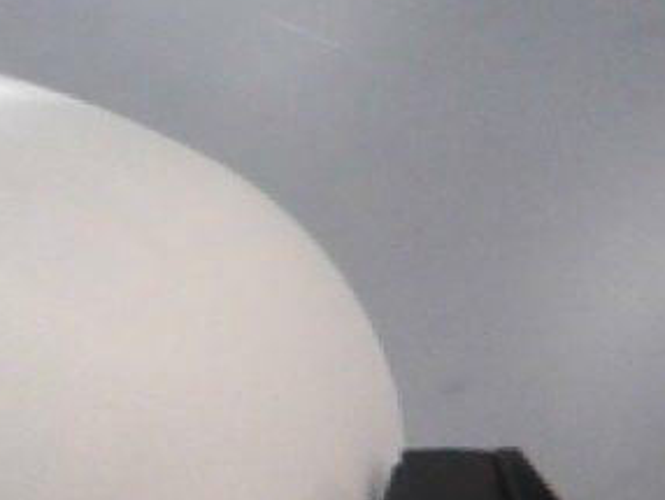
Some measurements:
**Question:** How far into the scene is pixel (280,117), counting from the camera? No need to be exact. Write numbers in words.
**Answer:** One hundred eighty-four centimetres

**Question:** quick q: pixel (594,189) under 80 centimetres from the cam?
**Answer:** No

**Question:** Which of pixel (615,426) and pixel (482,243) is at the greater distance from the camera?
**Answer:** Pixel (482,243)

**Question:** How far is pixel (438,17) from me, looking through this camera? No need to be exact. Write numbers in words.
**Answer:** One hundred ninety-eight centimetres

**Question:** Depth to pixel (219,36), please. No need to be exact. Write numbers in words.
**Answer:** Two hundred four centimetres

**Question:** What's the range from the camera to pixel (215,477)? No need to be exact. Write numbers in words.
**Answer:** Ten centimetres

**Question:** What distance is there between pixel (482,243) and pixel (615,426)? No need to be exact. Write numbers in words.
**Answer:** Thirty-seven centimetres

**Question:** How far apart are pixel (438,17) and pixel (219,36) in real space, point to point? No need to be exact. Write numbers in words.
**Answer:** Thirty-nine centimetres

